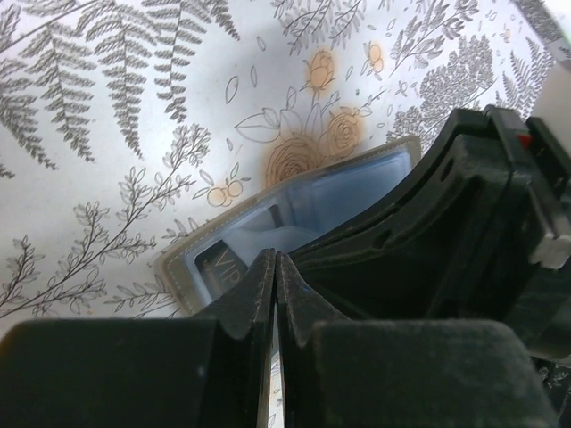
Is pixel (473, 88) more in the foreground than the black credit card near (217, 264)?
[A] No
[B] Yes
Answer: A
